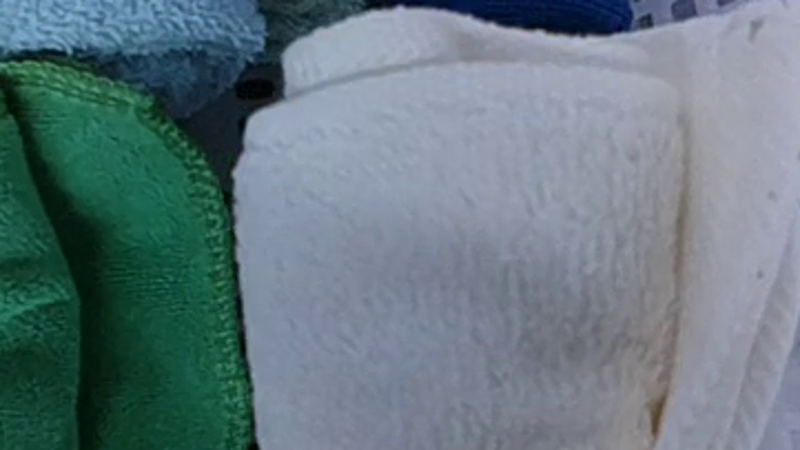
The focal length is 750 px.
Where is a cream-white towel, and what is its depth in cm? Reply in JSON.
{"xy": [524, 267], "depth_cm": 6.8}
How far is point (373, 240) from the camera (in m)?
0.07
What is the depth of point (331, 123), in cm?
6.9
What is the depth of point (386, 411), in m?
0.07
